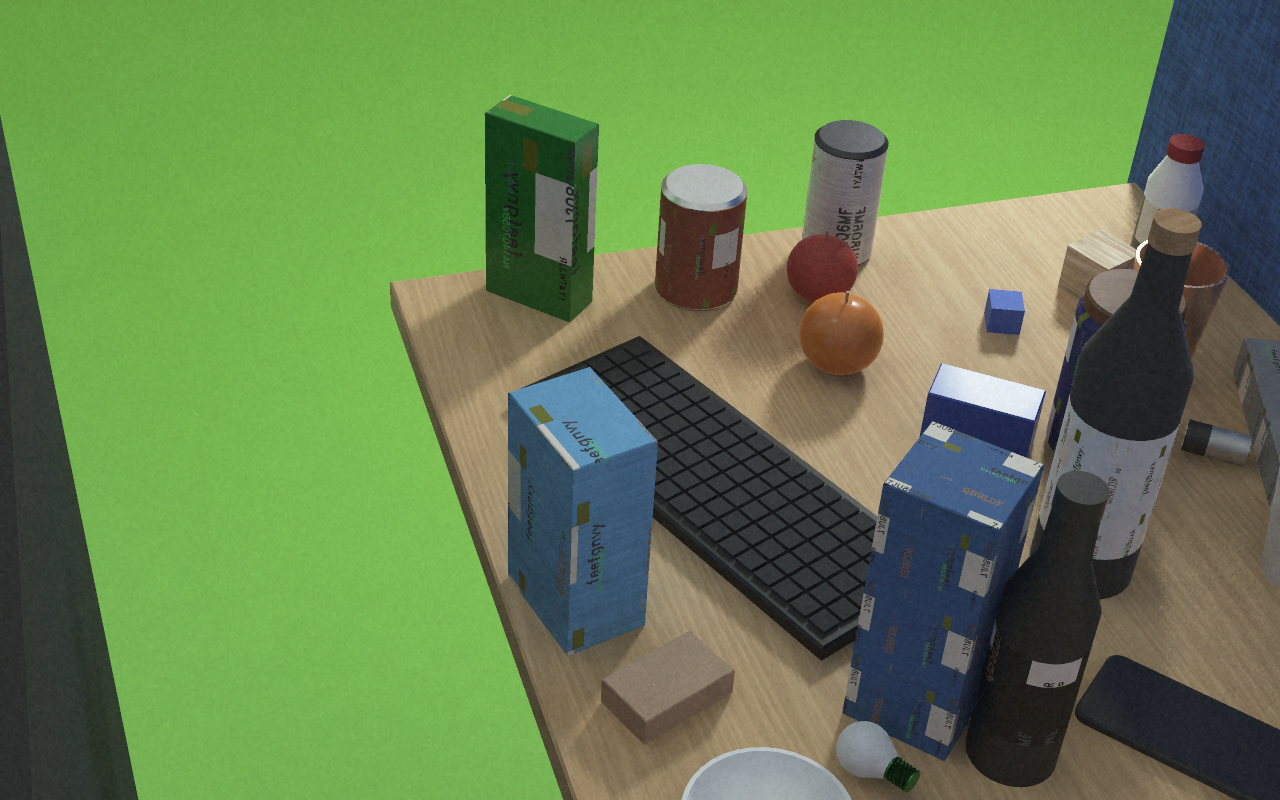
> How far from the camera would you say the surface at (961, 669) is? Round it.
The picture puts the surface at (961, 669) at a depth of 1.1 m.
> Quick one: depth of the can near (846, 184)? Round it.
From the viewpoint of this photo, the can near (846, 184) is 1.5 m away.
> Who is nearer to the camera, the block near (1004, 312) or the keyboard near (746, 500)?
In the depth comparison of the block near (1004, 312) and the keyboard near (746, 500), the closer one is the keyboard.
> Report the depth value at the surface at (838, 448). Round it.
Seen from the camera, the surface at (838, 448) lies at a depth of 1.4 m.
